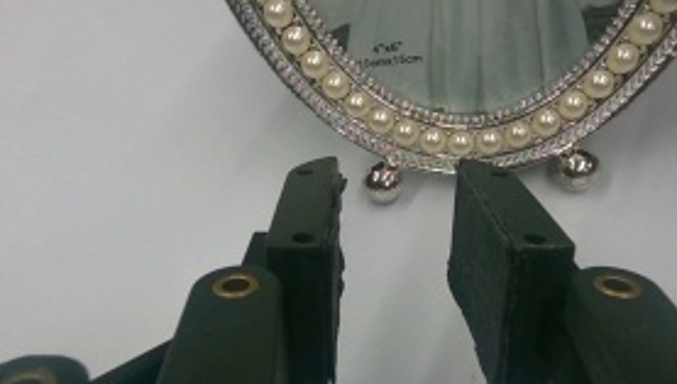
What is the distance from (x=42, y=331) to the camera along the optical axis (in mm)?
165

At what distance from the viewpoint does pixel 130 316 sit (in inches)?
6.38

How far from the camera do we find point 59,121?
224 mm

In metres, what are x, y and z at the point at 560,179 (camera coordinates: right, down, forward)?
(0.066, -0.004, 0.155)

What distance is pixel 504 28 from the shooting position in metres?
0.139

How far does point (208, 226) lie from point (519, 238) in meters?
0.121

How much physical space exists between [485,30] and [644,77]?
0.042 meters

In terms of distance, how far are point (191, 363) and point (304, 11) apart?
101 mm

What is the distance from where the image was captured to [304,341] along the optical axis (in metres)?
0.081

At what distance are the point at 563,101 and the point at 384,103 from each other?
0.048m

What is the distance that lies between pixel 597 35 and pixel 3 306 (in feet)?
0.641

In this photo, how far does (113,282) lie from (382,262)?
0.086m

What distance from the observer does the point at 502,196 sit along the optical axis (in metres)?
0.090

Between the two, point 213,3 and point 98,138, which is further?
point 213,3

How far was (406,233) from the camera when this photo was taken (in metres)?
0.159

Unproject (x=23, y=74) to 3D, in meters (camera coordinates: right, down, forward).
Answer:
(-0.142, -0.053, 0.250)

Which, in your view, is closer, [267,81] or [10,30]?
[267,81]

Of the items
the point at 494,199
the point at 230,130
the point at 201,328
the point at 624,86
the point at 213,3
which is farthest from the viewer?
the point at 213,3

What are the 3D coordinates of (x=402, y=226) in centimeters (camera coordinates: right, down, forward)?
(1.9, 1.1, 16.0)

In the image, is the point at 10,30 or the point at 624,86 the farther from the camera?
the point at 10,30

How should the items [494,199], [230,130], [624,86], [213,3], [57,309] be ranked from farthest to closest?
[213,3] > [230,130] > [57,309] > [624,86] > [494,199]

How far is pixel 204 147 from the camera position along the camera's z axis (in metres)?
0.197

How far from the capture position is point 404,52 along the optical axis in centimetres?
14.0
